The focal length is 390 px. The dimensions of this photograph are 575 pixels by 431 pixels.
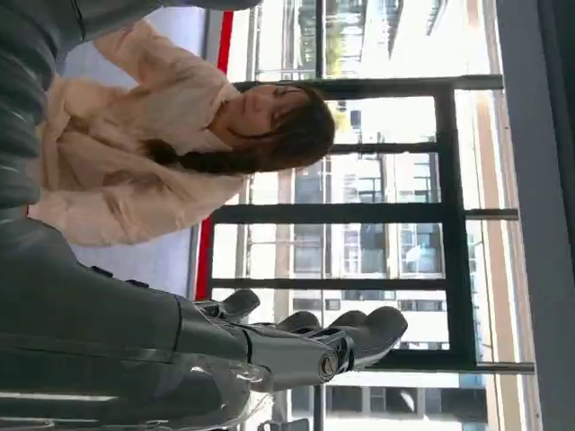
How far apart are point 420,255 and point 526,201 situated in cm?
80.2

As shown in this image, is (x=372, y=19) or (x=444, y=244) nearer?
(x=444, y=244)

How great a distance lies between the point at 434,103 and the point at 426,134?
0.784 feet

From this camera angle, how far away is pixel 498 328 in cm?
300.6

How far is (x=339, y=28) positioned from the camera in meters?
3.715

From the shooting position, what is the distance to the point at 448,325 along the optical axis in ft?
9.124

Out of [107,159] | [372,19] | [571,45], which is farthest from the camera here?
[372,19]

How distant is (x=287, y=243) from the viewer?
9.780ft

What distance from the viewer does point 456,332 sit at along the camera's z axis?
2.752 meters

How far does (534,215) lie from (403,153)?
986 mm

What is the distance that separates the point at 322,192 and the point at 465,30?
218.6 cm

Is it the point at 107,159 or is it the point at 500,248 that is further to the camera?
the point at 500,248

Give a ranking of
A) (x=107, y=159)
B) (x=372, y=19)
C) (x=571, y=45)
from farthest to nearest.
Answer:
1. (x=372, y=19)
2. (x=571, y=45)
3. (x=107, y=159)

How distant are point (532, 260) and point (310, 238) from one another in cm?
153.4

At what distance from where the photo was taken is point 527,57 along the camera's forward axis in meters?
2.678

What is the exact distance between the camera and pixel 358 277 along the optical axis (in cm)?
290.2

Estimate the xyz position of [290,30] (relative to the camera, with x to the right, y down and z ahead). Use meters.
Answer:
(0.033, -1.742, 3.645)

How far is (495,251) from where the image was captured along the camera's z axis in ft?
10.117

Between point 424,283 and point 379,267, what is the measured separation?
0.348 meters

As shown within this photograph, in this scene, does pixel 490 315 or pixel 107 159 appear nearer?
pixel 107 159

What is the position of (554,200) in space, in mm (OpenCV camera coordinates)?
(1820, -101, 2561)

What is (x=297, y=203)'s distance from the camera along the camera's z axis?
2.959 m

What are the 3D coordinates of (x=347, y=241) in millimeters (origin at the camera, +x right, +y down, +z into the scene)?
(453, 200, 2922)
